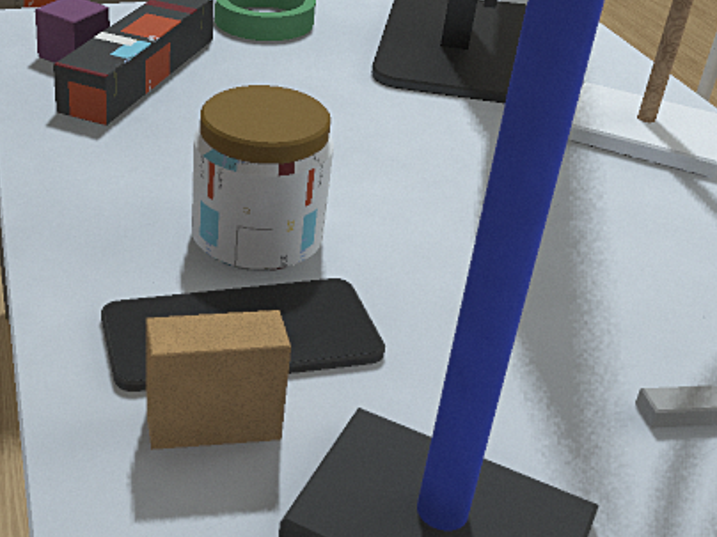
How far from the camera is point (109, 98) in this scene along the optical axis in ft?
2.56

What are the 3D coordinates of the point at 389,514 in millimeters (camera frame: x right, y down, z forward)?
(13, 115, 486)

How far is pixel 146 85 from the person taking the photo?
0.84 meters

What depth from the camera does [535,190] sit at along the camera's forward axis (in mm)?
379

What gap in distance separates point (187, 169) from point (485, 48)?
0.34 m

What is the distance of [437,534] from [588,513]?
0.07 metres

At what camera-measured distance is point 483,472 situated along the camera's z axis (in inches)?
20.37

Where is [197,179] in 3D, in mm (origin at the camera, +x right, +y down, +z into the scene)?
(-101, -56, 636)

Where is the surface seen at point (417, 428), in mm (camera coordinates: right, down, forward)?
(30, 85, 558)

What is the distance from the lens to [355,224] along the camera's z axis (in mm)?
714

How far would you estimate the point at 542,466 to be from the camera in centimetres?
54.7

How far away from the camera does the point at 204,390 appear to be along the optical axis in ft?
1.65

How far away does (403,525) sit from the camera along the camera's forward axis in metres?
0.48

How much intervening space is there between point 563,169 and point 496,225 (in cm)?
43.5

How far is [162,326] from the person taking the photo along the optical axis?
49.8cm
